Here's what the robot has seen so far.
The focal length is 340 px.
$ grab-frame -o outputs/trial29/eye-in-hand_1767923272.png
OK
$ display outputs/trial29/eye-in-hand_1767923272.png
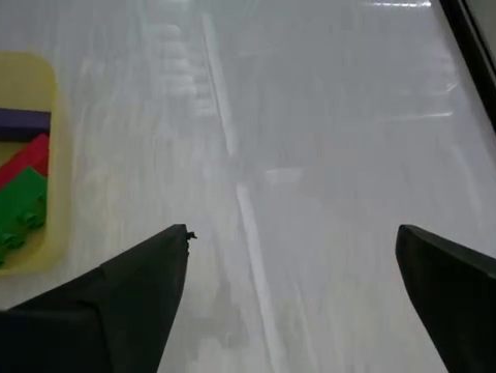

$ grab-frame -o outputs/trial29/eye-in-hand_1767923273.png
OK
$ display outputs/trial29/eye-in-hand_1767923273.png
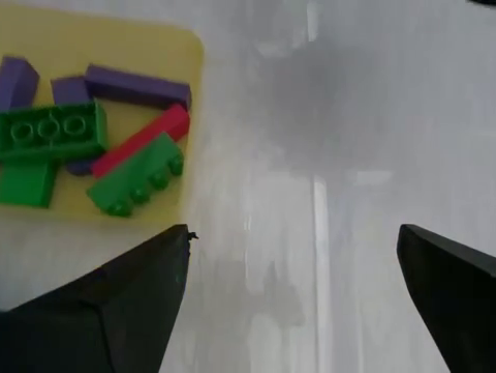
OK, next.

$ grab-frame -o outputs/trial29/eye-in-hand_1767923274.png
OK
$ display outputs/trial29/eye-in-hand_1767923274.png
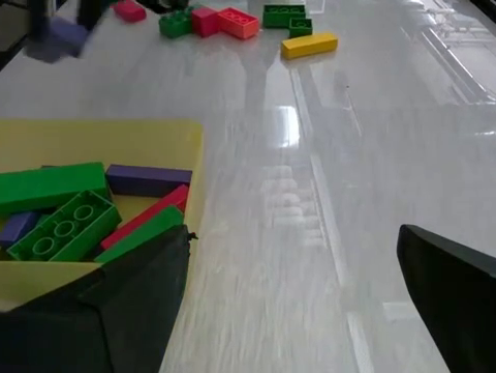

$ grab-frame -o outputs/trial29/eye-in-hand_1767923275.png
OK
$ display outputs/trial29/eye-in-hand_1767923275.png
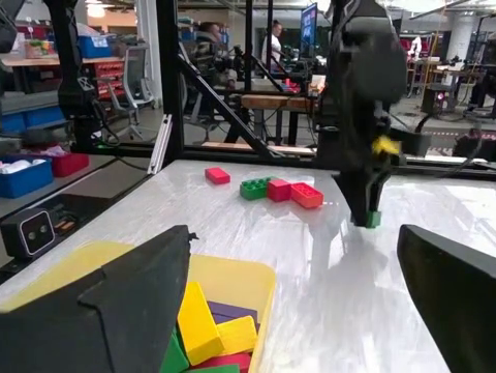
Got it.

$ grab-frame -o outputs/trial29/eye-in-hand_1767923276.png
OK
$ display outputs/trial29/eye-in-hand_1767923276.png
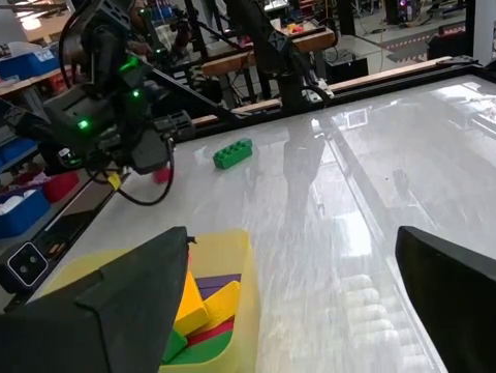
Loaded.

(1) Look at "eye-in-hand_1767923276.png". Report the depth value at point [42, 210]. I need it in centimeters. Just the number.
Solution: 272.4
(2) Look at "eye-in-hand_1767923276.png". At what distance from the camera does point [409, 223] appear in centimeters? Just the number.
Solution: 35.3
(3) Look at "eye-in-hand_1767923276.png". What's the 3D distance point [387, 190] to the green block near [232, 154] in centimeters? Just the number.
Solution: 28.3
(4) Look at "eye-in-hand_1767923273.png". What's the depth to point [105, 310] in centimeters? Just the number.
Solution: 6.3
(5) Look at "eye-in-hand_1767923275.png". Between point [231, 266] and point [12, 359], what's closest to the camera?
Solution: point [12, 359]
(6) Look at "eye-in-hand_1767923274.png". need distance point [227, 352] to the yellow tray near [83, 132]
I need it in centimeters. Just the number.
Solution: 20.2
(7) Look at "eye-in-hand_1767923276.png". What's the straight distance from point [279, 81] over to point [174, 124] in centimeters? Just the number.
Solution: 27.8
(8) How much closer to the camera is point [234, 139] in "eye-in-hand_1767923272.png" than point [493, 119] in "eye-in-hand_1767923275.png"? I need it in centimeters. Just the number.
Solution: 342.4
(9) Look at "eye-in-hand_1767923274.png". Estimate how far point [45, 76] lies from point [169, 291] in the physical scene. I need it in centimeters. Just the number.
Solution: 46.9
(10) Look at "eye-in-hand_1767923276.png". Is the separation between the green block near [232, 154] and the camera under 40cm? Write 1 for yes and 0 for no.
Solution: 0
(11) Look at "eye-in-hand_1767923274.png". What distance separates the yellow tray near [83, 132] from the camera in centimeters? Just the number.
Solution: 27.8
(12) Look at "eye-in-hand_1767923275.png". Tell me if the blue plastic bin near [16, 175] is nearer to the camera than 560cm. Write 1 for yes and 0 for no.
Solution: 1
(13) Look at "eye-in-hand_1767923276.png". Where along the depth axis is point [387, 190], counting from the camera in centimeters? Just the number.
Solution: 41.4
